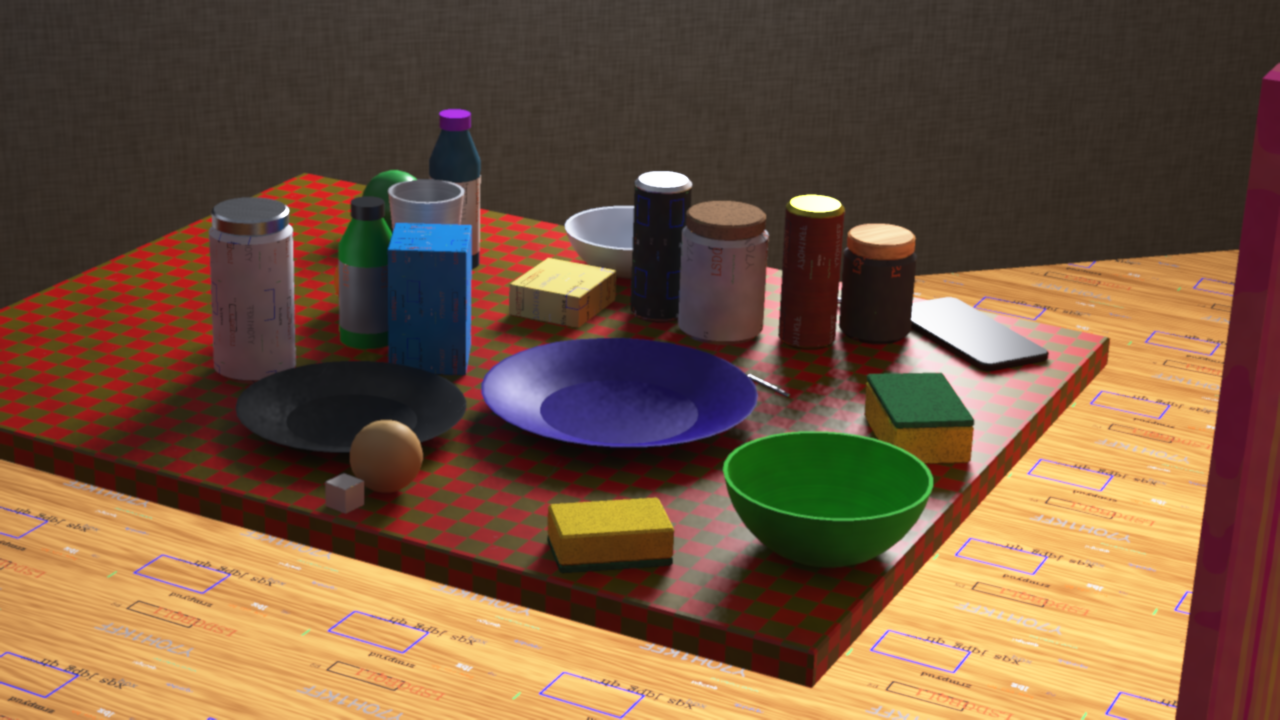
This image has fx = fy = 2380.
- Looking at this photo, what's the depth of the phone at (974,335)?
- Depth: 2.21 meters.
- please estimate depth for the jar at (878,284)
- Its depth is about 2.17 meters.
- What depth would a depth sensor at the camera report for the box at (562,292)?
- I'd say 2.21 meters.
- depth of the bowl at (826,491)
- 1.86 meters, roughly.
